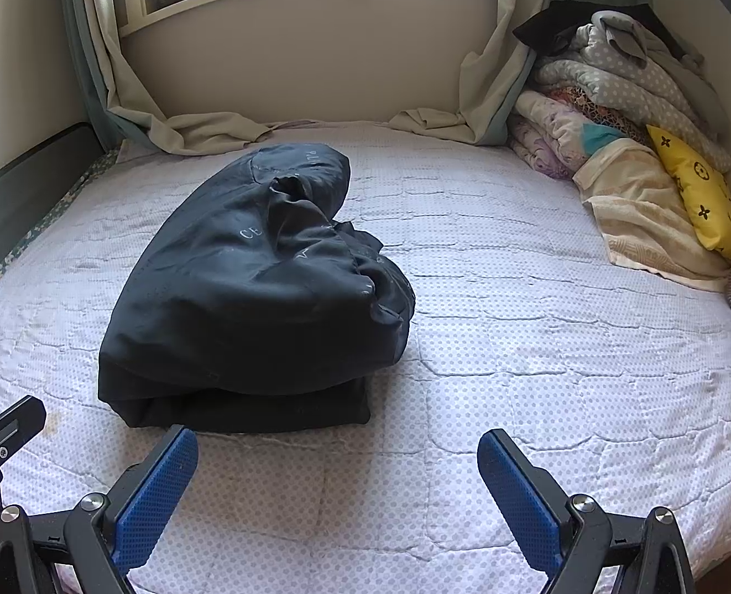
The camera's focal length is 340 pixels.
Distance from camera to the surface at (x=478, y=230): does it exceed 0.2 m?
Answer:
Yes.
Is it more than 0.4 m from the camera to the surface at (x=245, y=593)?
Answer:
No.
What's the depth of the surface at (x=153, y=593) in this frame?
Answer:
0.147 m.
Could you figure out which of the surface at (x=418, y=50) and the surface at (x=160, y=189) is farther away?
Answer:
The surface at (x=418, y=50).
